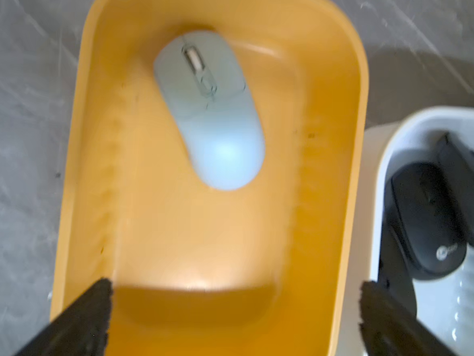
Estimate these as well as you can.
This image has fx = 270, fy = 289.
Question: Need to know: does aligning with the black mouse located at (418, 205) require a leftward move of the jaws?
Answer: Nope

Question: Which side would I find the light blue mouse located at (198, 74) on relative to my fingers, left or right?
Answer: Left

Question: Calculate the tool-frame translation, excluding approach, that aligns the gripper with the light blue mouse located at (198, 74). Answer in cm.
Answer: Left: 2.2 centimetres / up: 4.6 centimetres

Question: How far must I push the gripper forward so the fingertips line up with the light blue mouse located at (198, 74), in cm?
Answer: 11.6 centimetres

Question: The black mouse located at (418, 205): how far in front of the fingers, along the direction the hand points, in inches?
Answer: 4.5 inches

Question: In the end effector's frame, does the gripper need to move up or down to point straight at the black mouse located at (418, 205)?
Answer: Down

